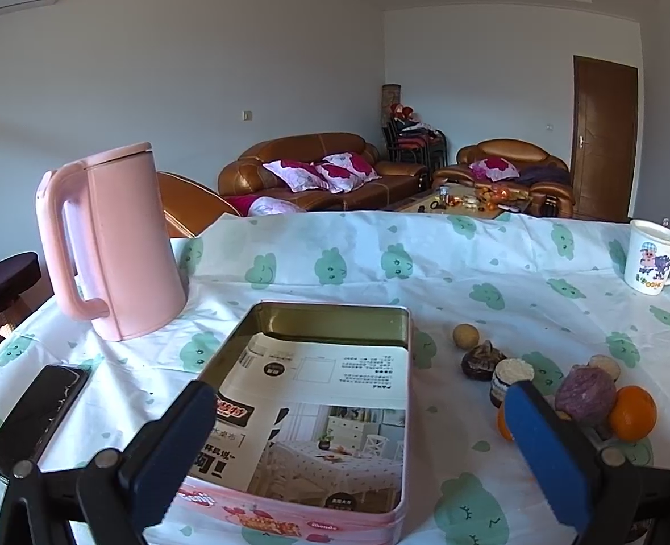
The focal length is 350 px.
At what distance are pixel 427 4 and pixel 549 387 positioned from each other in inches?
203.07

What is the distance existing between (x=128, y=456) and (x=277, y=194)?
2.44m

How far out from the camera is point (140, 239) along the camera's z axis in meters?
0.35

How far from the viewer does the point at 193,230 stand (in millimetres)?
1168

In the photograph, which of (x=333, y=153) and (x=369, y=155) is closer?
(x=333, y=153)

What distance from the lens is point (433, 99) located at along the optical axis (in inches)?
162.88

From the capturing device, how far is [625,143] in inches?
115.82

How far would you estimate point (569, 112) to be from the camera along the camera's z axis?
127.30 inches

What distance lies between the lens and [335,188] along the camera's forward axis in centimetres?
272.8

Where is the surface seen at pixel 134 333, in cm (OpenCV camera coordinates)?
(-23.8, 6.9, 35.9)

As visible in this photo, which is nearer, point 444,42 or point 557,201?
point 557,201

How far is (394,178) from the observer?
3.40m

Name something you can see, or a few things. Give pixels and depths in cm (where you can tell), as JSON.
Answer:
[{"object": "pink tin box", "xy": [311, 407], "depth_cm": 25.9}, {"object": "pink kettle", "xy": [110, 242], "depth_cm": 32.2}, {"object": "black phone", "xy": [36, 418]}]

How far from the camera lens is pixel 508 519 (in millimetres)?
151

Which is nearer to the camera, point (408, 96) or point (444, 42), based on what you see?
point (444, 42)

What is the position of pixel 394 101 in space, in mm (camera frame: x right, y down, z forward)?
(789, -2392, 4391)

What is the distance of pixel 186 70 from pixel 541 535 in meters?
2.96

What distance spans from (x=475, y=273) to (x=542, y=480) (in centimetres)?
42.6
